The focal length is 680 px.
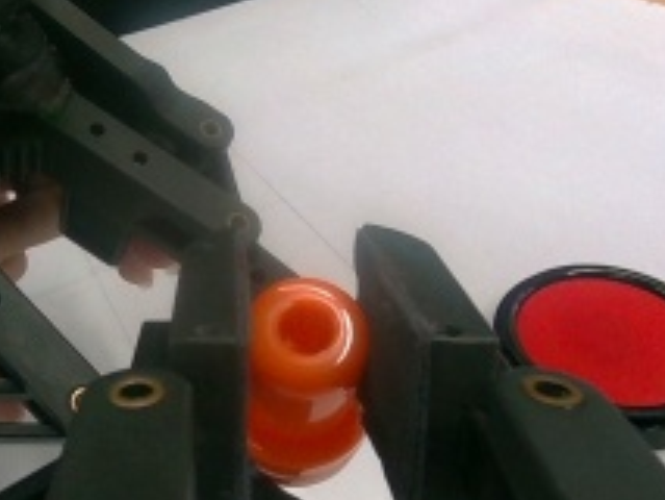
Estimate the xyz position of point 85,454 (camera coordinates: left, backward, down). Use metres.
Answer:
(0.021, -0.057, 0.018)

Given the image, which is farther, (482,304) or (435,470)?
(482,304)

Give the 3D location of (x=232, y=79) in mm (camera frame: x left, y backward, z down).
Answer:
(62, -412, -105)

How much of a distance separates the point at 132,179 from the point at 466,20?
14.91 inches

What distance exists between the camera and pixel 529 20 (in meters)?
0.451

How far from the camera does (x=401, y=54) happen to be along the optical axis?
42.5cm

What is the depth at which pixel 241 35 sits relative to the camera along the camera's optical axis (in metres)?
0.462

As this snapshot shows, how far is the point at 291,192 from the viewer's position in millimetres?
321

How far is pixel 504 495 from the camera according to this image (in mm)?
70

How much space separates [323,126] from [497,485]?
30.9cm

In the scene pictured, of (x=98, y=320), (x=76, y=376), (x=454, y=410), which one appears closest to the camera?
(x=454, y=410)

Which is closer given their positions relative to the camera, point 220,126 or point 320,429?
point 320,429

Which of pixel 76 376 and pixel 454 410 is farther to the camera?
pixel 76 376

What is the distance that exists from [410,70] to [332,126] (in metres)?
0.074

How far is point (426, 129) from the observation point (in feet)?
1.168

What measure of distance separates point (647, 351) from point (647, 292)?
1.07 inches

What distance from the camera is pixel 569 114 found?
0.360m

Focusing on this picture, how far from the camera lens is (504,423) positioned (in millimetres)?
69

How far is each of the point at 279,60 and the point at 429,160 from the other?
14.5cm

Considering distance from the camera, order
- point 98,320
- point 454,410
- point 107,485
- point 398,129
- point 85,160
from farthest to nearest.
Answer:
1. point 398,129
2. point 98,320
3. point 85,160
4. point 454,410
5. point 107,485

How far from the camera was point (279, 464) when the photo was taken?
0.310 feet

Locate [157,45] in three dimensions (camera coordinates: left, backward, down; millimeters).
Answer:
(122, -459, -142)

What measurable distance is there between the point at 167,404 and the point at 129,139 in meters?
0.078
